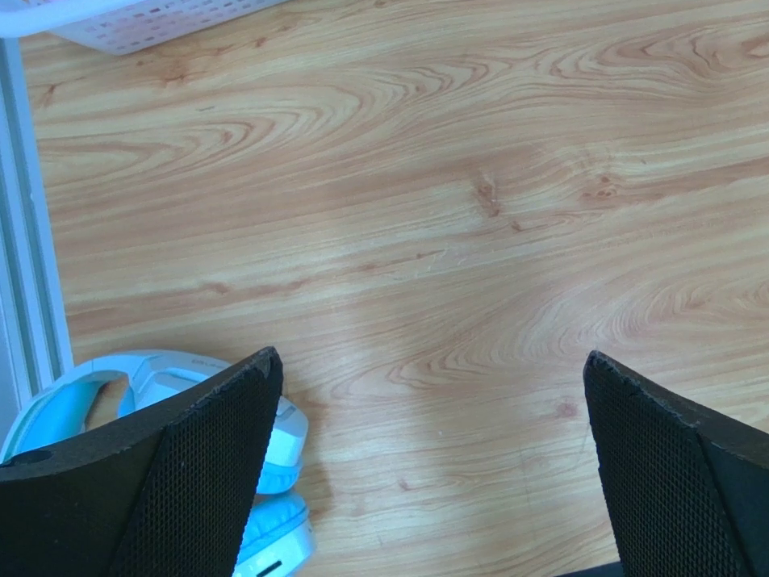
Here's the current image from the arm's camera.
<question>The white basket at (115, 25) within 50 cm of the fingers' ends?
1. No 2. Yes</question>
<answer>2</answer>
